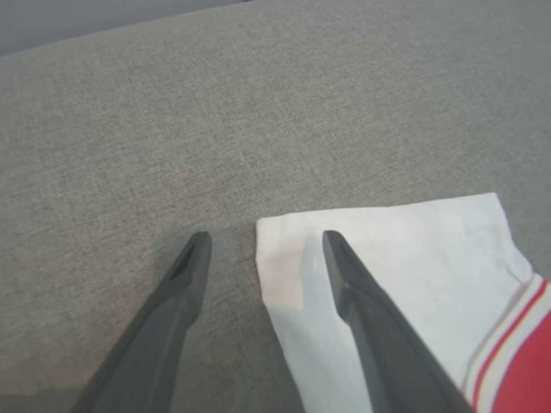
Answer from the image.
(1) What depth does the camera see the spot at (x=353, y=197) at?
[A] 91 millimeters
[B] 58 millimeters
[C] 224 millimeters
[D] 143 millimeters
Solution: D
(2) is the spot at (x=410, y=58) closer than 100 millimeters to the camera
[A] Yes
[B] No
Solution: B
(3) Measured from the camera, is the spot at (x=251, y=182) farther than the spot at (x=439, y=60)?
[A] No
[B] Yes
Solution: A
(4) how far between the spot at (x=434, y=115) and the spot at (x=534, y=166)
[A] 128 millimeters
[B] 43 millimeters
[C] 25 millimeters
[D] 74 millimeters
Solution: D
(5) Give me the range from the camera to the spot at (x=351, y=108).
[A] 162 millimeters
[B] 752 millimeters
[C] 349 millimeters
[D] 75 millimeters
Solution: A
(6) distance camera the spot at (x=434, y=115)
[A] 461 millimeters
[B] 104 millimeters
[C] 170 millimeters
[D] 280 millimeters
Solution: C
(7) How far into the scene is the spot at (x=534, y=166), counting from the camera?
[A] 174 millimeters
[B] 38 millimeters
[C] 82 millimeters
Solution: A
(8) How much distance lies between the spot at (x=251, y=182) and the spot at (x=410, y=58), point to point?
[A] 79 millimeters
[B] 139 millimeters
Solution: B
